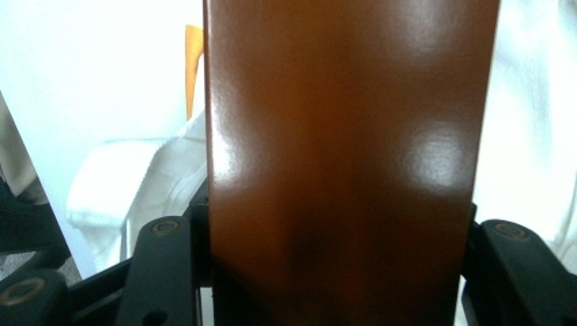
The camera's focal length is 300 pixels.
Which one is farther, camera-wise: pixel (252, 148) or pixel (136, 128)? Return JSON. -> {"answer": "pixel (136, 128)"}
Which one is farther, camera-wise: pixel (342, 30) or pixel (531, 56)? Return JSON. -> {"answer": "pixel (531, 56)"}
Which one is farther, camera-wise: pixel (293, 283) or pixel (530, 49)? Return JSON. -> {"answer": "pixel (530, 49)"}
